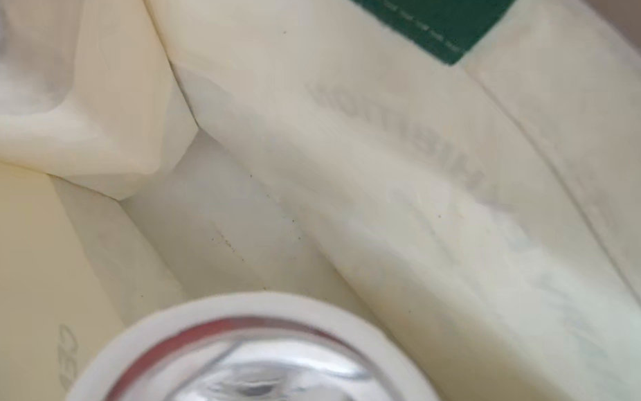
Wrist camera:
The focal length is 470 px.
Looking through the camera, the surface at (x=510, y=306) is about 19 centimeters away.
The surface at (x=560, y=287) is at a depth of 16 centimeters.
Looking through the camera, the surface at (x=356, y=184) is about 22 centimeters away.
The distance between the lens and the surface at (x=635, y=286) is 13 centimeters.
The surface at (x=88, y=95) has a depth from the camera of 12 centimeters.
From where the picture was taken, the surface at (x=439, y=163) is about 17 centimeters away.
